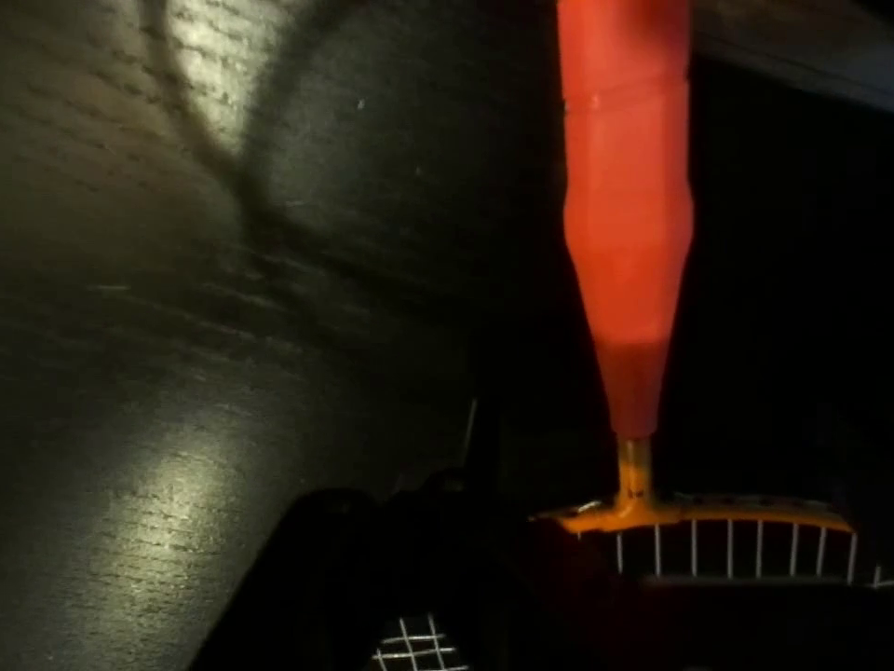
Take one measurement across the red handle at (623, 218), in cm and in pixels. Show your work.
Actual size ≈ 2.5 cm
Opposite edges: (564, 219), (692, 217)
Size in the image = √((692 - 564)² + (219 - 217)²) = 128 px
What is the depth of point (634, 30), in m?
0.119
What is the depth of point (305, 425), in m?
0.182
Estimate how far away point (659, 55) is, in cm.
12.0
